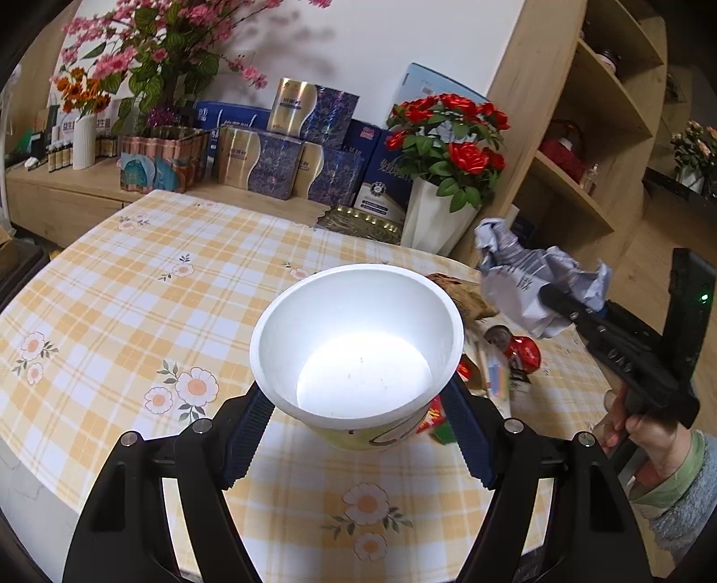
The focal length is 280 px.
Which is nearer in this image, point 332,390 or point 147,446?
point 147,446

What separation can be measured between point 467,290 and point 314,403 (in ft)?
1.044

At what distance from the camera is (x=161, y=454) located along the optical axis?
6.1cm

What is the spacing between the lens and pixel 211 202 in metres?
0.478

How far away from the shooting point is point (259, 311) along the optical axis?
1.005ft

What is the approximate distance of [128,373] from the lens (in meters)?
0.177

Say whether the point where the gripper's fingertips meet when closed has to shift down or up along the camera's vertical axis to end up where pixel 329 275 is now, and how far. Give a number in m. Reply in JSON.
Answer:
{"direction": "up", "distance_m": 0.046}

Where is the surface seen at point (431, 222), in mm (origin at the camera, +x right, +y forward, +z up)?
(168, 589, 171)

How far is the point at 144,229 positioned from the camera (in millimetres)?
339

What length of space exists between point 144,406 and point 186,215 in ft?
1.203

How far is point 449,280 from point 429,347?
0.282 meters

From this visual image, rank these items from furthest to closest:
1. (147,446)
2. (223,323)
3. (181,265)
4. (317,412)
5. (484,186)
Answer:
1. (484,186)
2. (181,265)
3. (223,323)
4. (317,412)
5. (147,446)

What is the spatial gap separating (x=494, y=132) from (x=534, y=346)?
0.438m

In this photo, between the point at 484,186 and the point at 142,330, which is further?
the point at 484,186

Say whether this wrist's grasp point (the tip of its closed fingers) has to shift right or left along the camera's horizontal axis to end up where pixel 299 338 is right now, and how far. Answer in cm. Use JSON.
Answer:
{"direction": "left", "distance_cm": 2.7}

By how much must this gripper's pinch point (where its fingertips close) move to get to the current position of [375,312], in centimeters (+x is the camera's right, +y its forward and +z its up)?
(1.0, 0.8, 2.8)

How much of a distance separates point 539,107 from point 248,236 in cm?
67.9

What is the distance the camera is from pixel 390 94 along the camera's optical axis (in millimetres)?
679

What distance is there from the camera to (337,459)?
20.1 centimetres

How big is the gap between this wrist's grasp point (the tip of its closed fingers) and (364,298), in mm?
36

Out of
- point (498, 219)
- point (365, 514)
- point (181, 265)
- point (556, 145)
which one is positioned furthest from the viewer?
point (556, 145)

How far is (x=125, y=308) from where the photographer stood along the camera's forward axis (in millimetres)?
225

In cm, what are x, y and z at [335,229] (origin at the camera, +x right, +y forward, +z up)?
(-4.8, 62.6, 15.8)

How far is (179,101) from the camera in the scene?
1.908 feet

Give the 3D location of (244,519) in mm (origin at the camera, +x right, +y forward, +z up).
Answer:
(-78, 135, -154)

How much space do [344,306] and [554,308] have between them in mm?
172

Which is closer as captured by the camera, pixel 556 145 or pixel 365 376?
pixel 365 376
